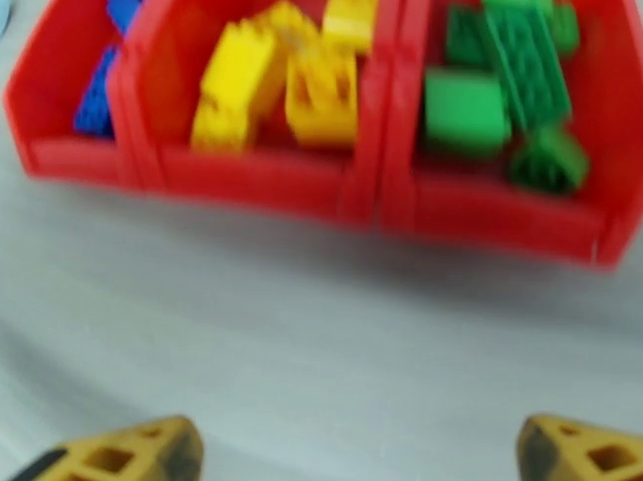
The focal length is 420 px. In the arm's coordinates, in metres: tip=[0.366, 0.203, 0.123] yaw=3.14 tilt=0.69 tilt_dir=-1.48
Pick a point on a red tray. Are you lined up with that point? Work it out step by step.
Red tray: pixel (434, 201)
Spot straight below the gripper: (388, 382)
Offset right in the image: about 0.022 m
Offset up in the image: about 0.079 m
Image right, in the arm's axes = (cos(yaw), sin(yaw)) = (cos(3.14), sin(3.14)) = (-1.000, 0.002)
Image up, in the arm's axes = (-sin(yaw), cos(yaw)) = (-0.002, -1.000)
Move = offset right * image right + offset up * image up = 0.022 * (-1.000, 0.002) + 0.079 * (-0.002, -1.000) = (-0.022, -0.079) m
Goal = tip + move = (0.366, 0.203) + (-0.022, -0.079) = (0.344, 0.124) m
Distance to move = sqrt((-0.022)^2 + (-0.079)^2) = 0.082 m
Lined up (within 0.02 m)? 0.082 >= 0.02, so no
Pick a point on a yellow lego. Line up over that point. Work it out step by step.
Yellow lego: pixel (352, 7)
Spot straight below the gripper: (388, 382)
Offset right in the image: about -0.014 m
Offset up in the image: about 0.200 m
Image right, in the arm's axes = (cos(yaw), sin(yaw)) = (cos(3.14), sin(3.14)) = (-1.000, 0.002)
Image up, in the arm's axes = (-sin(yaw), cos(yaw)) = (-0.002, -1.000)
Move = offset right * image right + offset up * image up = -0.014 * (-1.000, 0.002) + 0.200 * (-0.002, -1.000) = (0.014, -0.200) m
Goal = tip + move = (0.366, 0.203) + (0.014, -0.200) = (0.380, 0.003) m
Distance to move = sqrt(0.014^2 + (-0.200)^2) = 0.200 m
Lined up already (within 0.02 m)? 0.200 >= 0.02, so no
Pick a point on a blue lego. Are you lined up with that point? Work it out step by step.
Blue lego: pixel (122, 3)
Spot straight below the gripper: (388, 382)
Offset right in the image: about -0.182 m
Offset up in the image: about 0.243 m
Image right, in the arm's axes = (cos(yaw), sin(yaw)) = (cos(3.14), sin(3.14)) = (-1.000, 0.002)
Image up, in the arm's axes = (-sin(yaw), cos(yaw)) = (-0.002, -1.000)
Move = offset right * image right + offset up * image up = -0.182 * (-1.000, 0.002) + 0.243 * (-0.002, -1.000) = (0.182, -0.243) m
Goal = tip + move = (0.366, 0.203) + (0.182, -0.243) = (0.548, -0.040) m
Distance to move = sqrt(0.182^2 + (-0.243)^2) = 0.304 m
Lined up (within 0.02 m)? 0.304 >= 0.02, so no
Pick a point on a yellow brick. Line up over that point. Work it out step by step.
Yellow brick: pixel (245, 72)
Spot straight below the gripper: (388, 382)
Offset right in the image: about -0.067 m
Offset up in the image: about 0.152 m
Image right, in the arm's axes = (cos(yaw), sin(yaw)) = (cos(3.14), sin(3.14)) = (-1.000, 0.002)
Image up, in the arm's axes = (-sin(yaw), cos(yaw)) = (-0.002, -1.000)
Move = offset right * image right + offset up * image up = -0.067 * (-1.000, 0.002) + 0.152 * (-0.002, -1.000) = (0.067, -0.152) m
Goal = tip + move = (0.366, 0.203) + (0.067, -0.152) = (0.433, 0.051) m
Distance to move = sqrt(0.067^2 + (-0.152)^2) = 0.166 m
Lined up already (within 0.02 m)? 0.166 >= 0.02, so no
